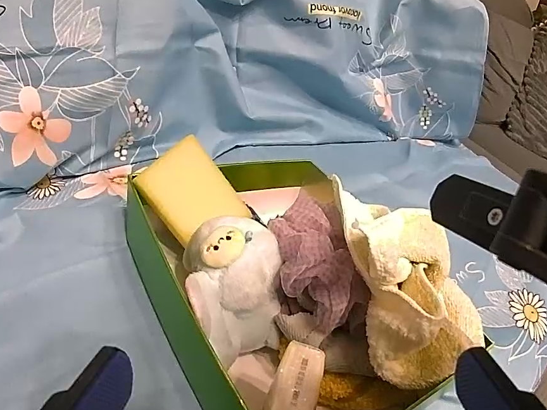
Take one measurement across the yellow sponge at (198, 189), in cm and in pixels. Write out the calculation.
Physical span ≈ 6.5 cm
Opposite edges: (160, 219), (222, 172)
Span in pixels = sqrt((222 - 160)^2 + (219 - 172)^2) = 78 px
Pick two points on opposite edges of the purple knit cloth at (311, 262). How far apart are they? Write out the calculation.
Physical span ≈ 4.9 cm
Opposite edges: (280, 273), (348, 250)
Span in pixels = sqrt((348 - 280)^2 + (273 - 250)^2) = 72 px
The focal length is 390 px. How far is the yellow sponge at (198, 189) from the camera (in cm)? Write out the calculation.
Depth = focal length * physical span / span in pixels = 390 * 6.5 / 78 = 32.5 cm
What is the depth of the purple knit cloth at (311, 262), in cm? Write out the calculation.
Depth = focal length * physical span / span in pixels = 390 * 4.9 / 72 = 26.5 cm
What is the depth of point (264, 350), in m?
0.287
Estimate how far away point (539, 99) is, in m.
0.992
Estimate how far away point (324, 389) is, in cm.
25.7
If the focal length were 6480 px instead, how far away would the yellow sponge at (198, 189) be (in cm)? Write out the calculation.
Depth = focal length * physical span / span in pixels = 6480 * 6.5 / 78 = 540.0 cm
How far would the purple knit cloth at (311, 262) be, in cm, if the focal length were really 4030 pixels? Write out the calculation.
Depth = focal length * physical span / span in pixels = 4030 * 4.9 / 72 = 274.3 cm
